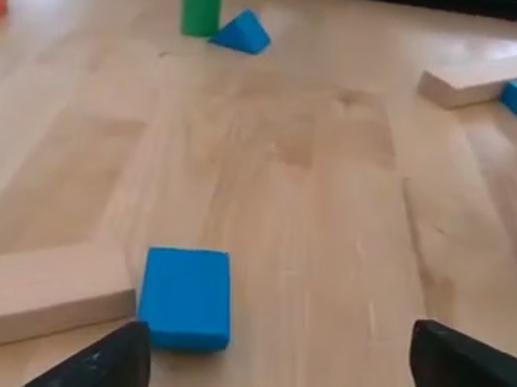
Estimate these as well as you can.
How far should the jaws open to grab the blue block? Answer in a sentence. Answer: To grasp the blue block, the gripper must open about 3.0 centimetres.
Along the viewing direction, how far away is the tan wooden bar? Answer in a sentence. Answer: The range from the camera to the tan wooden bar is 17.0 centimetres.
